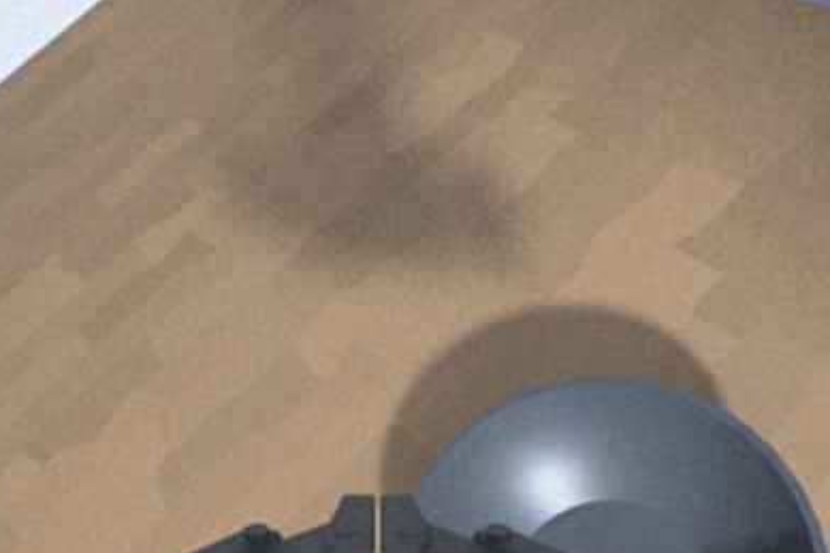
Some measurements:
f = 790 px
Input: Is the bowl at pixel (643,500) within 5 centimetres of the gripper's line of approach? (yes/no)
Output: no
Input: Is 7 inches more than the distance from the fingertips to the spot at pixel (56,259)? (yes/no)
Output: no
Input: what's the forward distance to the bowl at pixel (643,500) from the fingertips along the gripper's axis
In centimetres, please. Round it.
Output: 11
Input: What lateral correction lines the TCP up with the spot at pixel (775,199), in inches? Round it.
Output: 6 right
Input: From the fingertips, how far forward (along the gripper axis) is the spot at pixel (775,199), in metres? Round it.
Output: 0.18
